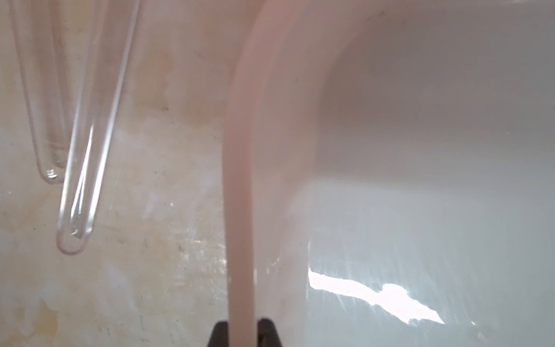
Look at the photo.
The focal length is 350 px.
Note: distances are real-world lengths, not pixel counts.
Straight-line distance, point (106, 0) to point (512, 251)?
around 0.162 metres
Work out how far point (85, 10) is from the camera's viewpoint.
around 0.123 metres
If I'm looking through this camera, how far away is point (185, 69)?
around 0.126 metres
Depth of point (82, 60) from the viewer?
around 0.129 metres
